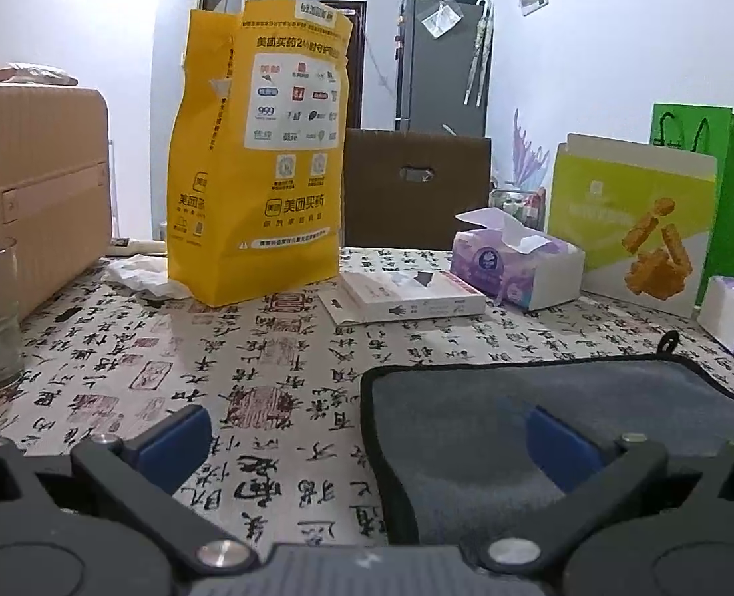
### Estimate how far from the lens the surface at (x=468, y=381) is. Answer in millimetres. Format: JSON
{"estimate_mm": 342}

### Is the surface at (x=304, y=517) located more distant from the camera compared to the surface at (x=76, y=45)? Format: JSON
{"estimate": false}

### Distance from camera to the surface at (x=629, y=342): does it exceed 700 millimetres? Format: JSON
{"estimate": false}

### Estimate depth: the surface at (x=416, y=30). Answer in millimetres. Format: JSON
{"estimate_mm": 2762}

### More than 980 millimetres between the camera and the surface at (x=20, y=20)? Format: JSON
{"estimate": true}

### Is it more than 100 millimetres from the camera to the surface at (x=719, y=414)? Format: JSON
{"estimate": true}

